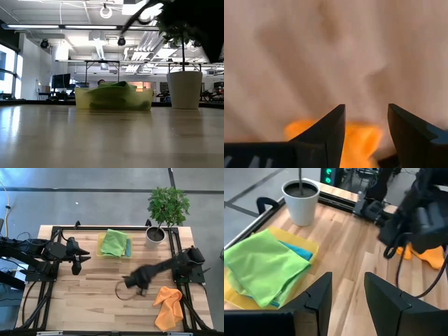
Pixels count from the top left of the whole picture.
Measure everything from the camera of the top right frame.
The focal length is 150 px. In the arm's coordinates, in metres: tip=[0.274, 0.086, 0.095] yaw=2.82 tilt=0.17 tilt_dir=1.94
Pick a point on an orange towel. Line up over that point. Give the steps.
Orange towel: at (356, 135)
Going straight down, the gripper lands at: (353, 61)
Gap right in the picture ≈ 0.005 m
Gap up in the picture ≈ -0.129 m
Picture right, in the arm's axes = (cos(yaw), sin(yaw)) = (cos(2.82), sin(2.82)) = (-0.949, 0.316)
Picture up, in the arm's axes = (-sin(yaw), cos(yaw)) = (-0.316, -0.949)
Move = gap right × picture right + gap up × picture up = 0.005 × (-0.949, 0.316) + (-0.129) × (-0.316, -0.949) = (0.036, 0.124) m
Goal = tip + move = (0.274, 0.086) + (0.036, 0.124) = (0.310, 0.210) m
Length of the move = √(0.036² + 0.124²) = 0.129 m
Lined up to begin with (within 0.02 m)? 0.129 ≥ 0.02, so no
